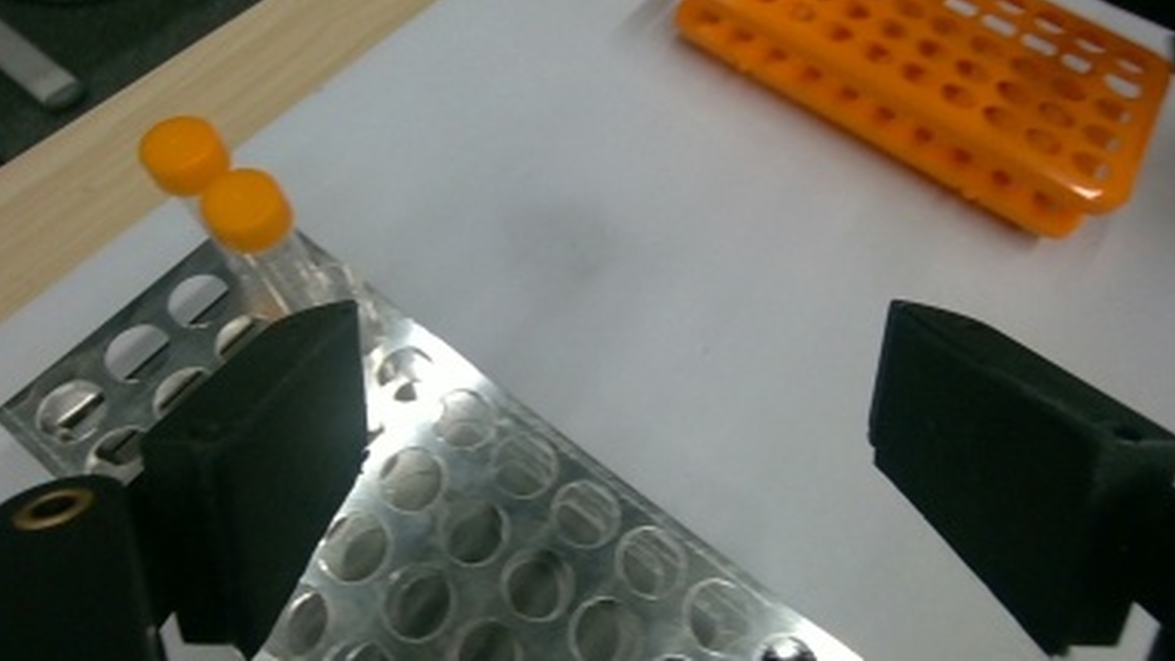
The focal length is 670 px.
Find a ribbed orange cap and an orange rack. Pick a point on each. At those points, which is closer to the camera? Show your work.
Ribbed orange cap: at (185, 154), depth ≈ 17.7 cm
Orange rack: at (950, 65), depth ≈ 33.5 cm
Depths: 17.7 < 33.5
Answer: ribbed orange cap
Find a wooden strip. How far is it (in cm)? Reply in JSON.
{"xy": [35, 218], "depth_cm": 32.9}
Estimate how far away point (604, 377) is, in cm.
29.4
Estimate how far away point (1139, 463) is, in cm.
6.3
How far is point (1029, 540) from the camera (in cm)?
7.2
